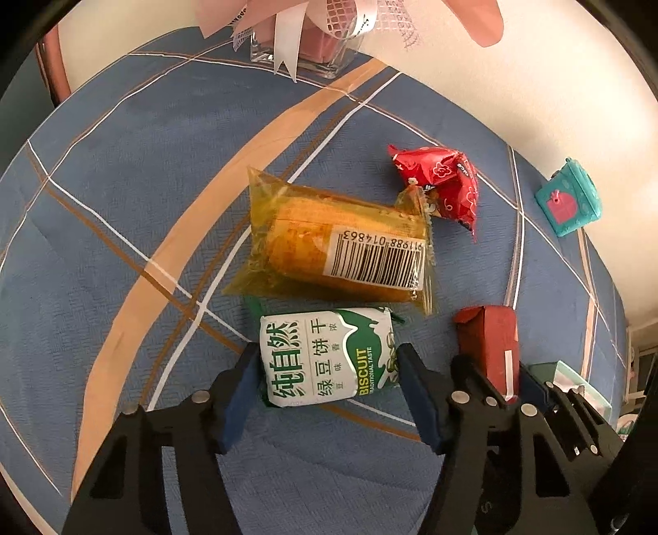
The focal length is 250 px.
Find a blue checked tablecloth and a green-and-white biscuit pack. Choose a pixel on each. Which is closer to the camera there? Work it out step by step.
Blue checked tablecloth: pixel (144, 164), depth ≈ 13.8 cm
Green-and-white biscuit pack: pixel (312, 353), depth ≈ 10.3 cm
Comparison: 10.3 < 13.8
Closer: green-and-white biscuit pack
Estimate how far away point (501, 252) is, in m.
0.187
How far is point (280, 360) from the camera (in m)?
0.100
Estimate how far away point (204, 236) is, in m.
0.136
